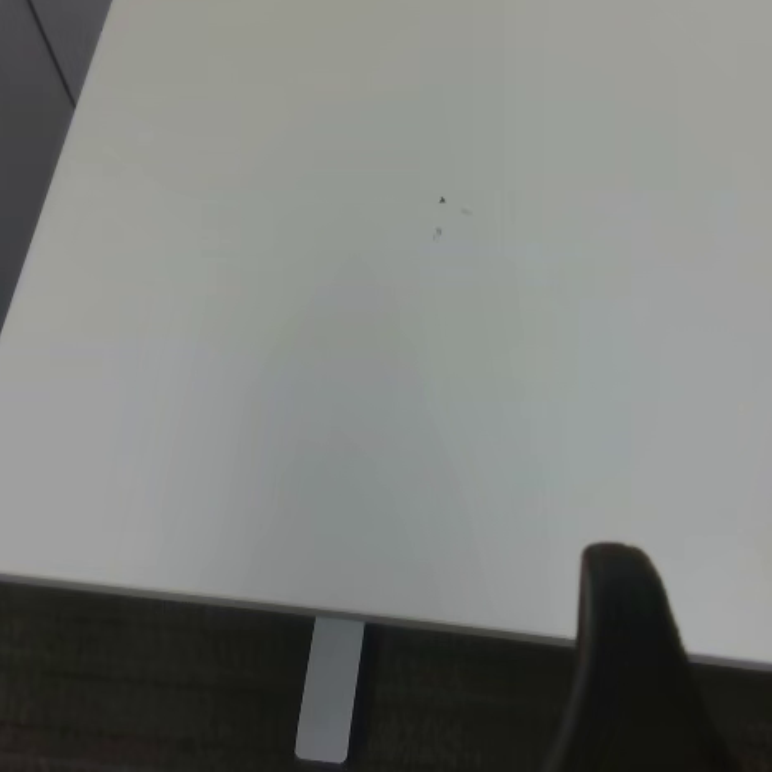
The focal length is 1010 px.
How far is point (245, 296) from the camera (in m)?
0.548
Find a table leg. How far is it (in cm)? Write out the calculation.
Location: (326, 714)
Edge pixels: (304, 687), (353, 694)
Span in the image = sqrt((353 - 304)^2 + (694 - 687)^2) = 49 px
Physical span: about 6.7 cm
Distance from the camera = focal length * physical span / span in the image = 1010 * 6.7 / 49 = 138.1 cm
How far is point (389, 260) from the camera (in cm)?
55.8
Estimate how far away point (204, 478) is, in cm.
50.1
